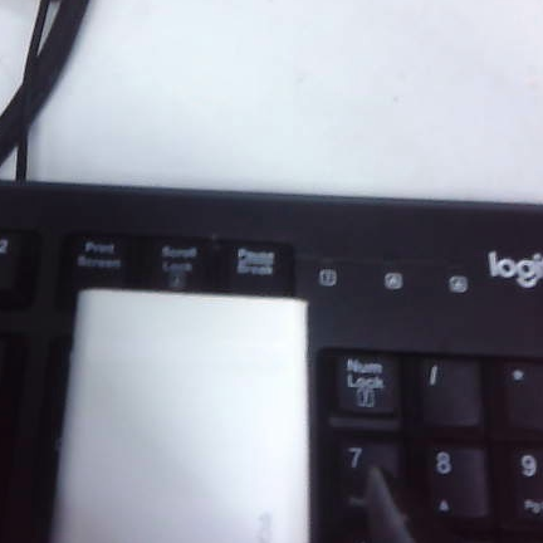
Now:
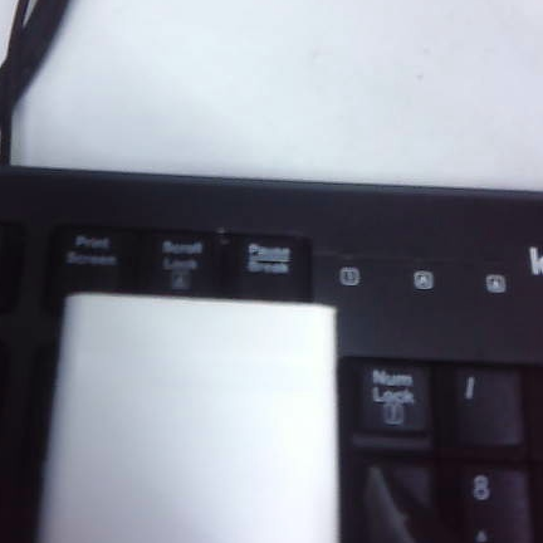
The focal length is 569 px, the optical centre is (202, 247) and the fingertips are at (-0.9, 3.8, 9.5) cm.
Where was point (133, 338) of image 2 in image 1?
[136, 326]
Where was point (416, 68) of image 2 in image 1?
[393, 93]
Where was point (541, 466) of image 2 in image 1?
[497, 445]
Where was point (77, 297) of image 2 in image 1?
[88, 292]
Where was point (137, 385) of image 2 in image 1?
[139, 365]
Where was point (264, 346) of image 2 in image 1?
[245, 333]
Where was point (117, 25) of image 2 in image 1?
[123, 52]
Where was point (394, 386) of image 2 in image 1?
[366, 373]
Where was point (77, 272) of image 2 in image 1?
[87, 273]
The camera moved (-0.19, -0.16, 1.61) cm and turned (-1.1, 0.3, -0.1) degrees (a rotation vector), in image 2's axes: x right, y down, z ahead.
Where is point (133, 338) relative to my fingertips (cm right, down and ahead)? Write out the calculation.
In image 1: (136, 326)
Lens distortion: small
Corrected for the turn = (136, 326) rotated by (1.1, -0.3, 0.1) degrees = (133, 315)
Parallax in y = 315 - 338 = -23 px
Pixels from centre = 315 - 247 = 68 px
Depth = (focal length · move down - pixels from centre · move ahead) / parallax = (569 · (-0.16) - 68 · 1.61) / (-23) = (-91.04 - 109.48) / (-23) = -200.52 / (-23) = 8.7 cm
Right of the camera = (x - centre x) · depth / focal length = (133 - 202) · 8.7 / 569 = -1.1 cm
Down from the camera = (y - centre y) · depth / focal length = (338 - 247) · 8.7 / 569 = 1.4 cm
From the fingertips = (right, down, depth) - fingertips = (-1.1, 1.4, 8.7) - (-0.9, 3.8, 9.5) = (-0.2, -2.4, -0.8) cm
Between the fingers? no
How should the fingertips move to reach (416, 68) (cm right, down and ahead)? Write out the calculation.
In image 1: (393, 93)
Lens distortion: small
Corrected for the turn = (393, 93) rotated by (1.1, -0.3, 0.1) degrees = (391, 82)
Parallax in x = 391 - 416 = -25 px
Pixels from centre = 391 - 202 = 189 px
Depth = (focal length · move right - pixels from centre · move ahead) / parallax = (569 · (-0.19) - 189 · 1.61) / (-25) = (-108.11 - 304.29) / (-25) = -412.4 / (-25) = 16.5 cm
Right of the camera = (x - centre x) · depth / focal length = (416 - 202) · 16.5 / 569 = 6.2 cm
Down from the camera = (y - centre y) · depth / focal length = (68 - 247) · 16.5 / 569 = -5.2 cm
From the fingertips = (right, down, depth) - fingertips = (6.2, -5.2, 16.5) - (-0.9, 3.8, 9.5) = (7.1, -9.0, 7.0) cm
Between the fingers? no
